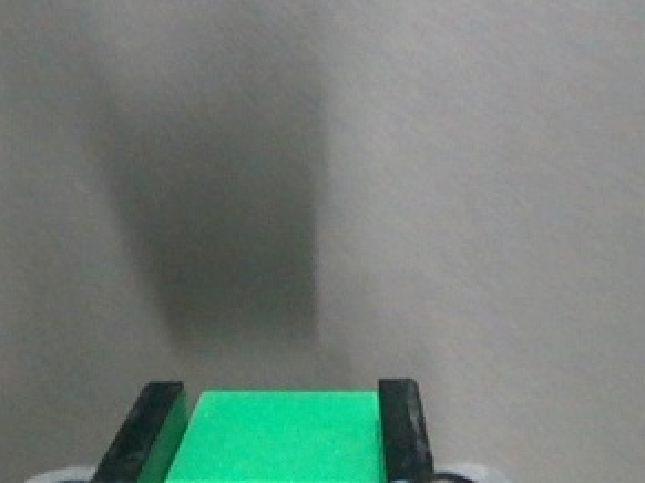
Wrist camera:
[request] Say whether the spot at (433, 258) is located less than 470 millimetres from the camera that shot this.
[A] No
[B] Yes
[reply] [B] Yes
[request] How far is the spot at (406, 238) to the spot at (575, 18)?
[A] 37 millimetres
[B] 64 millimetres
[reply] [B] 64 millimetres
[request] So how far away from us is the spot at (575, 18) in this picture?
[A] 122 millimetres
[B] 298 millimetres
[C] 466 millimetres
[D] 191 millimetres
[reply] [D] 191 millimetres
[request] The spot at (251, 415) — depth?
[A] 90 millimetres
[B] 157 millimetres
[reply] [B] 157 millimetres
[request] how far away is the spot at (158, 109) from the camera in this shot
[A] 113 millimetres
[B] 194 millimetres
[reply] [B] 194 millimetres
[request] Guess how far the spot at (406, 238) is from the lens.
[A] 116 millimetres
[B] 37 millimetres
[C] 204 millimetres
[D] 66 millimetres
[reply] [C] 204 millimetres
[request] Could you estimate how much farther the spot at (464, 457) is from the camera than the spot at (282, 446)?
[A] 73 millimetres
[B] 166 millimetres
[C] 110 millimetres
[D] 49 millimetres
[reply] [A] 73 millimetres
